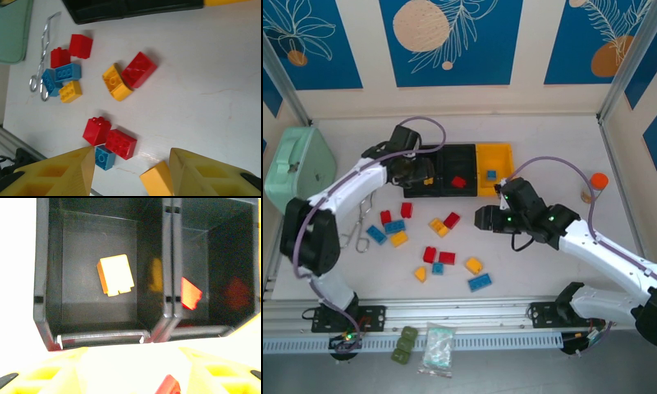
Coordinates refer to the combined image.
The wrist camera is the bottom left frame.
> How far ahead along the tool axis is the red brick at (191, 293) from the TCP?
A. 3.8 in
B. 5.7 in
B.
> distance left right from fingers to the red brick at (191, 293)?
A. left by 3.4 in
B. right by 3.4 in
B.
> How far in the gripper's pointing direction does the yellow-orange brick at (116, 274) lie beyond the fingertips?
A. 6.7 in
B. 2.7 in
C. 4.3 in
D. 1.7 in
C.
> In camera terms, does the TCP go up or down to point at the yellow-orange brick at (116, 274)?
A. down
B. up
B.
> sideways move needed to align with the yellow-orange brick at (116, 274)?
left by 0.7 in
